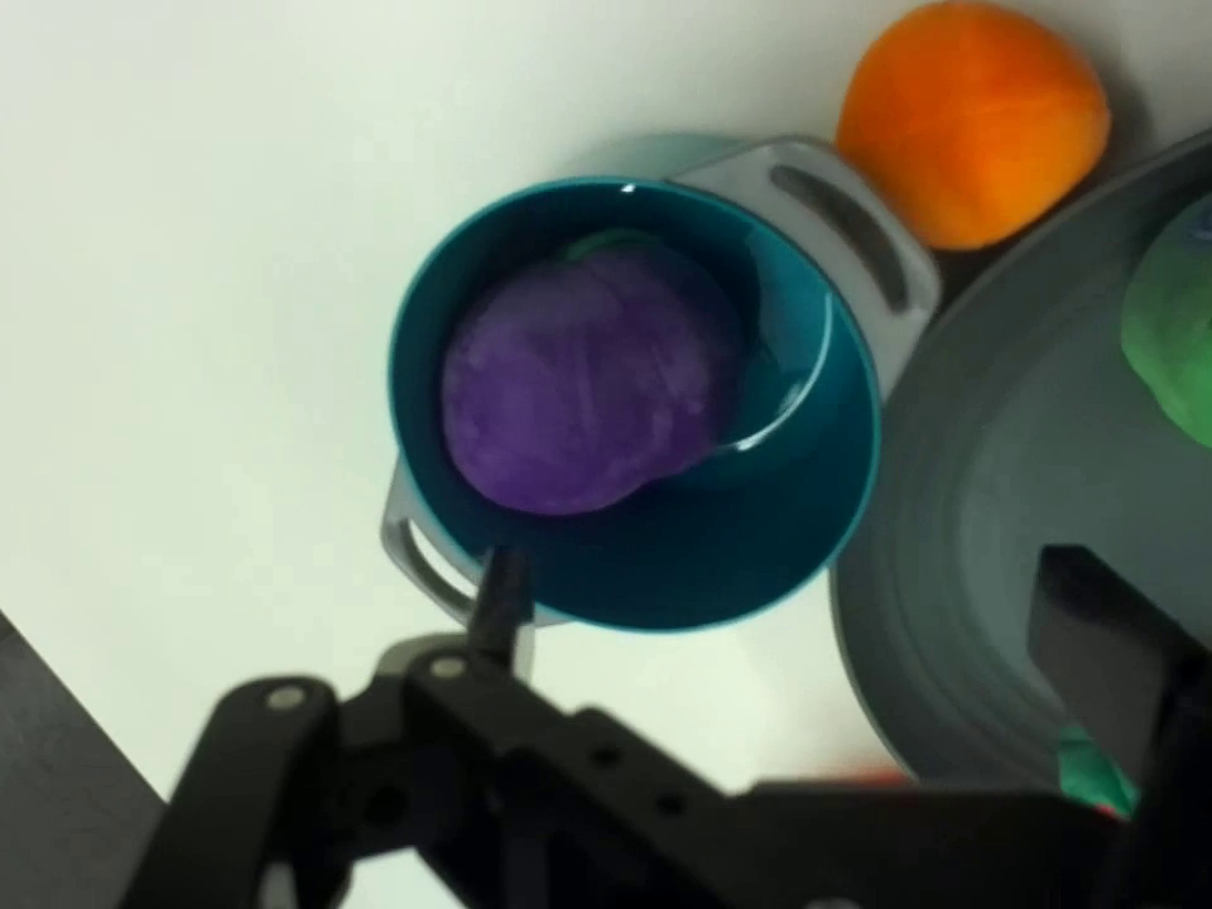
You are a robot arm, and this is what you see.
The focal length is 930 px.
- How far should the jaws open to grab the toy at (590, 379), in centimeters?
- 8.1 centimeters
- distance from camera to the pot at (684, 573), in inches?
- 9.8 inches
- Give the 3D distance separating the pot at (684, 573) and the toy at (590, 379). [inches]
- 2.5 inches
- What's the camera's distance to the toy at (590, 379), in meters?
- 0.218 meters
